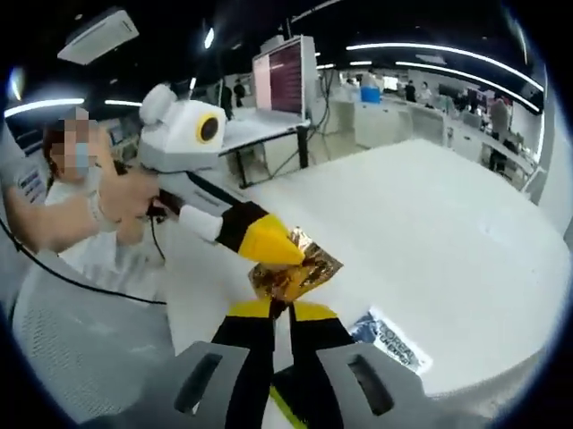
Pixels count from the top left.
Of the flat printed sachet located at (389,338) and the white table located at (430,214), which sits deeper in the scene? -> the white table
Camera-wise, the monitor located at (286,76) or the crinkled gold foil packet located at (300,268), which is closer? -> the crinkled gold foil packet
How far back from the lens is the point at (204,204)? -> approx. 13.2cm
am i right that the point at (320,60) is further from camera than the point at (375,265)
Reply YES or NO. -> YES
